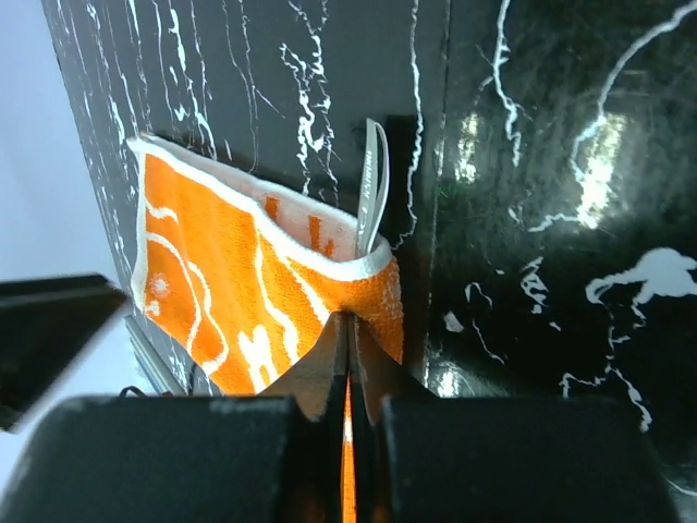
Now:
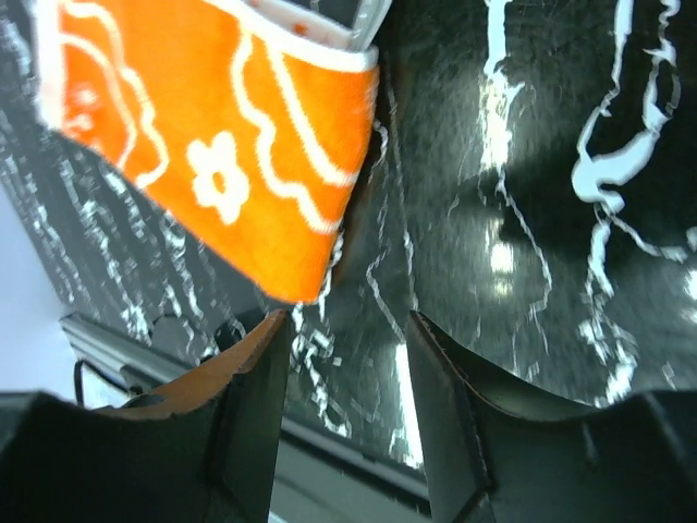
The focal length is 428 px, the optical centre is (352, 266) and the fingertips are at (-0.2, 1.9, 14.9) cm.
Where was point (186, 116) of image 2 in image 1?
[232, 306]
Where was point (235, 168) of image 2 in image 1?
[272, 365]
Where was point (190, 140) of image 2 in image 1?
[238, 330]
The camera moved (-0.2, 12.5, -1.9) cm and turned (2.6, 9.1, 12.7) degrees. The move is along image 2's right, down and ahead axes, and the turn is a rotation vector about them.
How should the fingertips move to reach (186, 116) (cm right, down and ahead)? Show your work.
Same point in image 1: (232, 306)
Lens distortion: small
Corrected for the turn = (232, 306) rotated by (-2.6, -9.1, -12.7) degrees = (169, 363)
Parallax in y = 363 - 116 = 247 px
Pixels from centre = 363 - 266 = 97 px
Depth = (focal length * move down - pixels from centre * move ahead) / parallax = (428 * 12.5 - 97 * (-1.9)) / 247 = (5350 - (-184.3)) / 247 = 5534.3 / 247 = 22.4 cm
Right of the camera = (x - centre x) * depth / focal length = (186 - 352) * 22.4 / 428 = -8.7 cm
Down from the camera = (y - centre y) * depth / focal length = (116 - 266) * 22.4 / 428 = -7.9 cm
From the fingertips = (right, down, depth) - fingertips = (-8.7, -7.9, 22.4) - (-0.2, 1.9, 14.9) = (-8.5, -9.8, 7.5) cm
Is that point where the fingertips would close? no
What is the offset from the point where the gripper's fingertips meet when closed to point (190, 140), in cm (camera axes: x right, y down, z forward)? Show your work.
Same point in image 1: (238, 330)
Lens distortion: small
Corrected for the turn = (238, 330) rotated by (-2.6, -9.1, -12.7) degrees = (181, 387)
Parallax in y = 387 - 140 = 247 px
Pixels from centre = 387 - 266 = 121 px
Depth = (focal length * move down - pixels from centre * move ahead) / parallax = (428 * 12.5 - 121 * (-1.9)) / 247 = (5350 - (-229.9)) / 247 = 5579.9 / 247 = 22.6 cm
Right of the camera: about -8.7 cm
Down from the camera: about -6.7 cm
From the fingertips = (right, down, depth) - fingertips = (-8.7, -6.7, 22.6) - (-0.2, 1.9, 14.9) = (-8.5, -8.6, 7.7) cm
Is that point where the fingertips would close? no
